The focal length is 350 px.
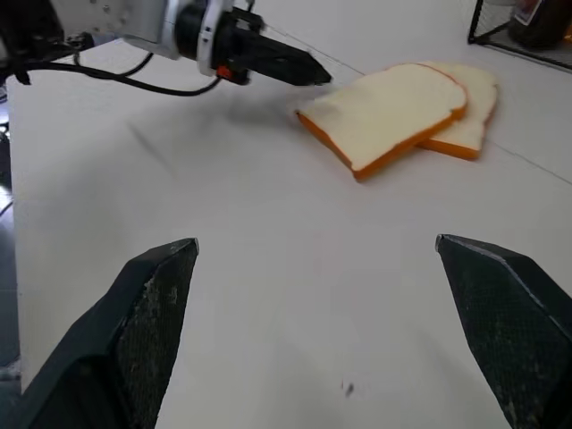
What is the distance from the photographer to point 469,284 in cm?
8.6

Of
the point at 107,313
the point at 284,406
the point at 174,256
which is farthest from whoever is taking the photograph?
the point at 284,406

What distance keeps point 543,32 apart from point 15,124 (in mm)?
624

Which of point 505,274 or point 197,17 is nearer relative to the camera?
point 505,274

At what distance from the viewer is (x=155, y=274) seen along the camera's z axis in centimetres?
7.2

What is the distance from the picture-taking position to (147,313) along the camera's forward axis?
0.068 m

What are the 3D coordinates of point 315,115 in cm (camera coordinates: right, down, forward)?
(3.3, -9.7, 34.1)

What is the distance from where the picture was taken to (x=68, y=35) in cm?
26.6

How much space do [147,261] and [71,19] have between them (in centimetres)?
27.7

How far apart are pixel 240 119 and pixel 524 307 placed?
1.128 ft

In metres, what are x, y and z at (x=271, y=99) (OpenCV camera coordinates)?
(-0.012, -0.130, 0.393)

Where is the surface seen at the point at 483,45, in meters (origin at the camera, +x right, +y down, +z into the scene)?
(0.243, -0.206, 0.418)

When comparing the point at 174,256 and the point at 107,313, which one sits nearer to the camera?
the point at 107,313

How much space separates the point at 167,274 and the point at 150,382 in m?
0.022

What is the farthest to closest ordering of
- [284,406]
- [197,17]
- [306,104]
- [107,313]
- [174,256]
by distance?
[306,104] → [197,17] → [284,406] → [174,256] → [107,313]

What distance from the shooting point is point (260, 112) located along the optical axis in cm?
38.0

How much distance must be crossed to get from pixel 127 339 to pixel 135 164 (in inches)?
12.53

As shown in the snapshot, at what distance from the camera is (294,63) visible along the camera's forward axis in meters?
0.320

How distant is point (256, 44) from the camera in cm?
30.6

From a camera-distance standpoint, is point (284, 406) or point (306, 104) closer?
point (284, 406)

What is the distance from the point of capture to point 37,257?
28.5 centimetres

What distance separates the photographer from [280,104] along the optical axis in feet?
1.267

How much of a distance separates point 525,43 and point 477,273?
44.2cm
